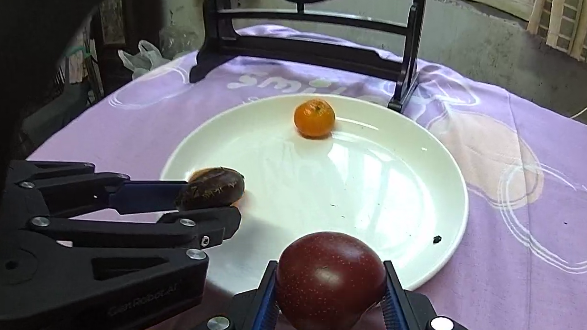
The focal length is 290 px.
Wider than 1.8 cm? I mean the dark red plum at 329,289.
yes
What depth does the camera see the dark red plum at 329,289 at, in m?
approx. 0.090 m
